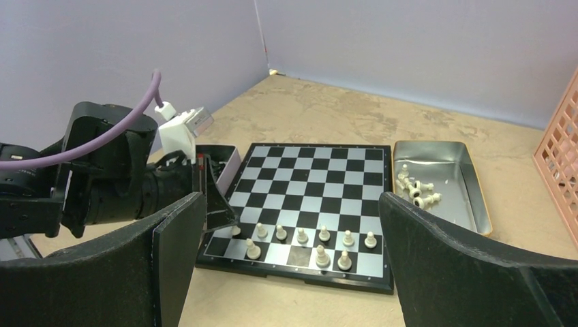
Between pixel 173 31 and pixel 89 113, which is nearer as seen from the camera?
pixel 89 113

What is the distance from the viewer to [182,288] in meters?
0.12

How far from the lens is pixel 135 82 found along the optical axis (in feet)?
2.07

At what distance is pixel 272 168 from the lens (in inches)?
21.80

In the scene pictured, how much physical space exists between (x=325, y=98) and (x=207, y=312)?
1.807 ft

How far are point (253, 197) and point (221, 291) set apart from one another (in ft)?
0.52

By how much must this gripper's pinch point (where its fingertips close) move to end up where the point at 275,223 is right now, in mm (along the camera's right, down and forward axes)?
(-29, 70, 309)

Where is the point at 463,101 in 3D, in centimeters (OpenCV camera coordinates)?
(36.2, -14.4, 63.1)

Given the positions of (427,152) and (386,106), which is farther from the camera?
(386,106)

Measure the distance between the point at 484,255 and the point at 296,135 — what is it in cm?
59.1

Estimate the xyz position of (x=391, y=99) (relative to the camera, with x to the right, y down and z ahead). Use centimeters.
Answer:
(23.0, -16.3, 70.1)

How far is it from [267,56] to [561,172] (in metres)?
0.77

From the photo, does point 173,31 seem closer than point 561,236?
No

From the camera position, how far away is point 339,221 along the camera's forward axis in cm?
44.4

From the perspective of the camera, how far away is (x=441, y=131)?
0.59 m

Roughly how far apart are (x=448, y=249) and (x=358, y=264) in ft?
1.06

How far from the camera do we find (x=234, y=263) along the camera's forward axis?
1.365 ft

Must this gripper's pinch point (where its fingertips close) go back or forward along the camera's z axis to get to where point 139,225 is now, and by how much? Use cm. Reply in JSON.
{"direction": "back", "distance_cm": 5.1}

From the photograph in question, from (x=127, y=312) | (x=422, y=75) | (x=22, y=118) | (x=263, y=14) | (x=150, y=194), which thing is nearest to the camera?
(x=127, y=312)

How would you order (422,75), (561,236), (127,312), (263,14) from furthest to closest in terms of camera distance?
(263,14) → (422,75) → (561,236) → (127,312)

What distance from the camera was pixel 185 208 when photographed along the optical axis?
4.78 inches

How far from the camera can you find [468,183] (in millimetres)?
461

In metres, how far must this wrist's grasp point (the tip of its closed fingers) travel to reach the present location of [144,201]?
0.23

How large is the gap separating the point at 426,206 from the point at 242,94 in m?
0.58

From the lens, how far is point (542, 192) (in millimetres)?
447

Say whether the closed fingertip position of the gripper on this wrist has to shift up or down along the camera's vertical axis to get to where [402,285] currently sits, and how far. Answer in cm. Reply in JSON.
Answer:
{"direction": "down", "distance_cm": 3.2}

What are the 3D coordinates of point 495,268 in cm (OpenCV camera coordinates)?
(4.4, 2.2, 6.4)
